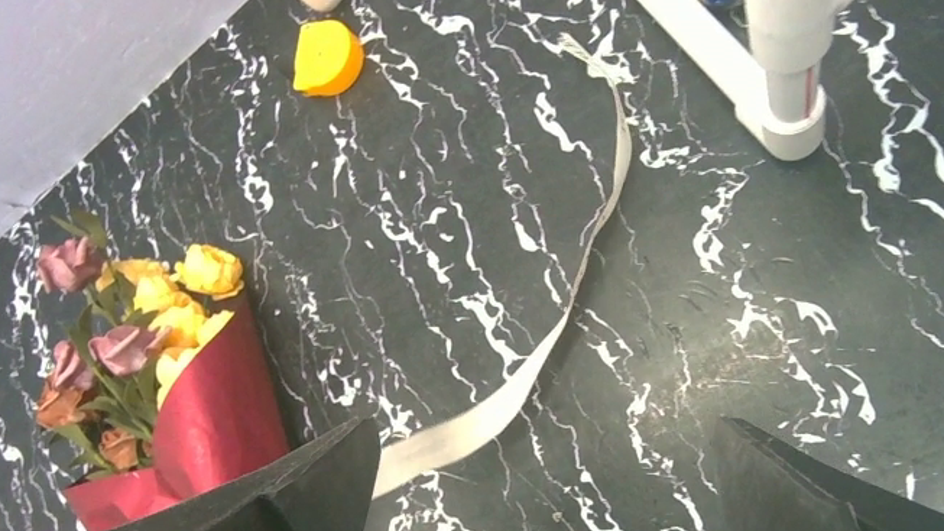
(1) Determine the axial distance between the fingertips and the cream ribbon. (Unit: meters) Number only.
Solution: 0.153
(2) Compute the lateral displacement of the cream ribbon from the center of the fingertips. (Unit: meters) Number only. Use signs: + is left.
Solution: 0.065
